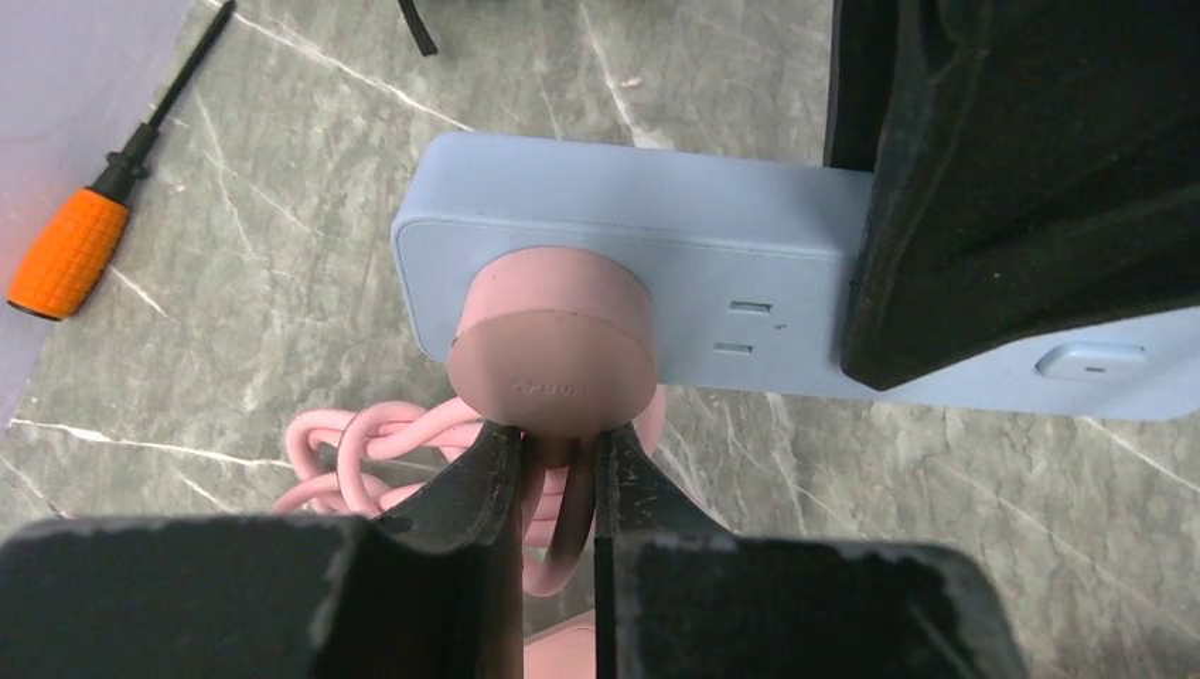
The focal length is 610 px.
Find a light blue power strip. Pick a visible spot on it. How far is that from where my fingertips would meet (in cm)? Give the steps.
Where the fingertips would meet: pixel (573, 415), depth ≈ 14.9 cm
Light blue power strip: pixel (730, 232), depth ≈ 10.3 cm
Ahead = object depth - fingertip depth = 10.3 - 14.9 = -4.6 cm
Right of the fingertips ≈ 2.8 cm
Down from the fingertips ≈ -3.6 cm
Total distance = √(ahead² + right² + down²) = √((-4.6)² + 2.8² + (-3.6)²) = 6.5 cm
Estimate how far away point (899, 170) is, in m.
0.078
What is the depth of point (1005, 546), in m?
0.204
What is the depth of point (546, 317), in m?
0.096
